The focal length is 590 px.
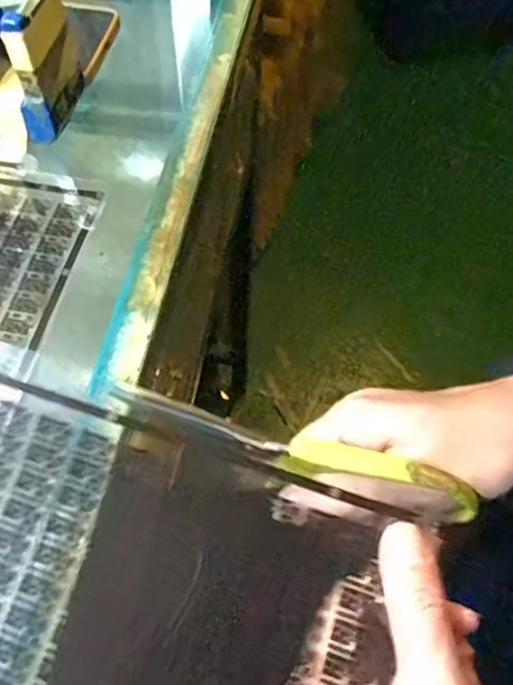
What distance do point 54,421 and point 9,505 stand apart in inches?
1.59

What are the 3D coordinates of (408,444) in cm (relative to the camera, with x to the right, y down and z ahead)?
(6.1, 4.3, 25.7)

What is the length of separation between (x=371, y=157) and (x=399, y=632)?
119.7 cm

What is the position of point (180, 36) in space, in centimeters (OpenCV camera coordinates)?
(-7.4, -28.1, 53.9)

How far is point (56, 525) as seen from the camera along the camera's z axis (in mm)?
241

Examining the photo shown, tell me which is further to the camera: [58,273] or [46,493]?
[58,273]

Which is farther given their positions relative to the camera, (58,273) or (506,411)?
(58,273)

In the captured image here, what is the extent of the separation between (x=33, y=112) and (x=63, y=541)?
24.1 cm

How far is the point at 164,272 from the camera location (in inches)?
12.50

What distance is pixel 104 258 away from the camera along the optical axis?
529mm

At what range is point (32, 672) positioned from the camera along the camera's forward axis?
8.48 inches

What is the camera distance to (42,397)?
0.827 feet

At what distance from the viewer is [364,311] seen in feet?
4.128

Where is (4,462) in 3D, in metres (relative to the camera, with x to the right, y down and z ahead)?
(-0.112, 0.053, 0.248)

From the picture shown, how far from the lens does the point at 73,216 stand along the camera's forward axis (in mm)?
324

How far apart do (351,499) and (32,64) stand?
0.891ft

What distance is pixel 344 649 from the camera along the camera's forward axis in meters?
0.234

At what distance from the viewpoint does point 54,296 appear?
0.300 m

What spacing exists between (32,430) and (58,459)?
0.018 m

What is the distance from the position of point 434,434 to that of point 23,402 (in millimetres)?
177
